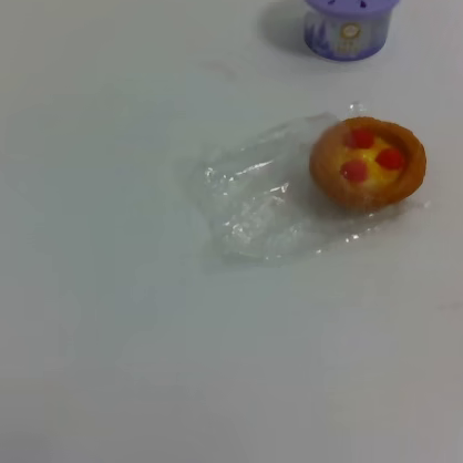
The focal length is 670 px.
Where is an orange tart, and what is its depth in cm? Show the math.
Location: (367, 161)
Opposite edges: (311, 151), (422, 178)
Size in pixels = sqrt((422 - 311)**2 + (178 - 151)**2) = 114 px
True size ~ 7.4 cm
Distance = focal length * true size / size in pixels = 670 * 7.4 / 114 = 43.5 cm
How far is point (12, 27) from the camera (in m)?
0.604
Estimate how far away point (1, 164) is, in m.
0.495
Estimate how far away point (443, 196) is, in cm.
45.5
